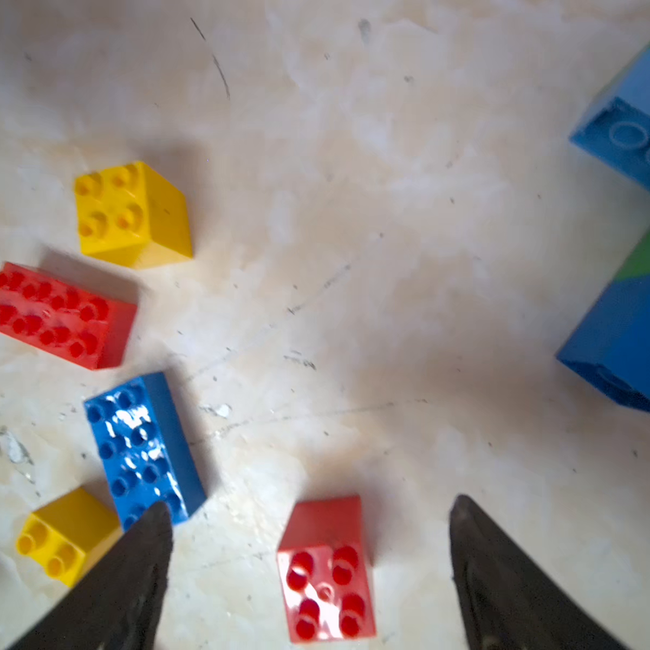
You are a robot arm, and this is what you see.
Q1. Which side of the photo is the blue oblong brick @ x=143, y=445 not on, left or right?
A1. right

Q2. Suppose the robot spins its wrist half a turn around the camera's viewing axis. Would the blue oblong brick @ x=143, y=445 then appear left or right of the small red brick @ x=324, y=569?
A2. right

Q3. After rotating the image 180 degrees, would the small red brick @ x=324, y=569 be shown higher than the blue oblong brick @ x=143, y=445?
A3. yes

